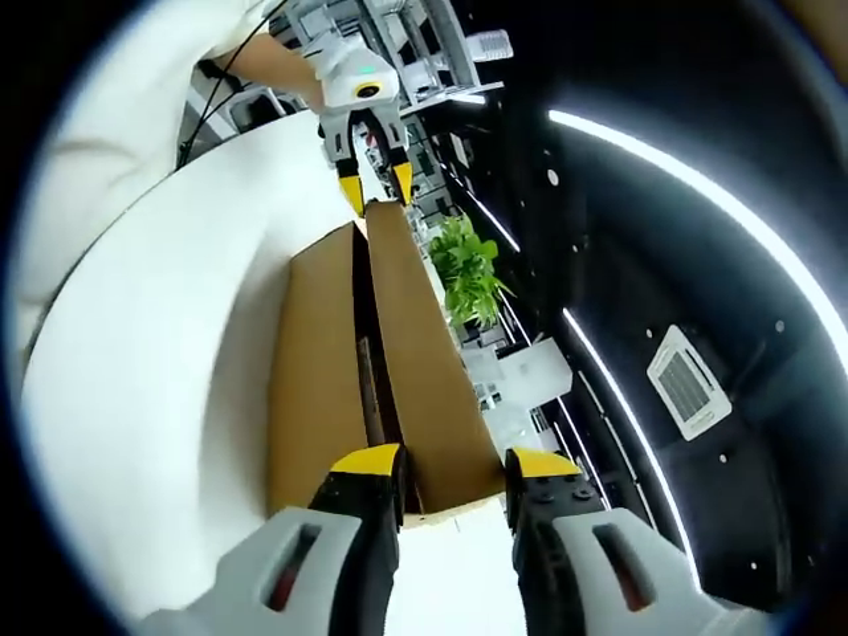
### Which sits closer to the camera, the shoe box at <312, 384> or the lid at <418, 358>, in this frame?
the lid

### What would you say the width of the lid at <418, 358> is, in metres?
0.039 m

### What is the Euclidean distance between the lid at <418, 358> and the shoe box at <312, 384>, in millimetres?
83 mm

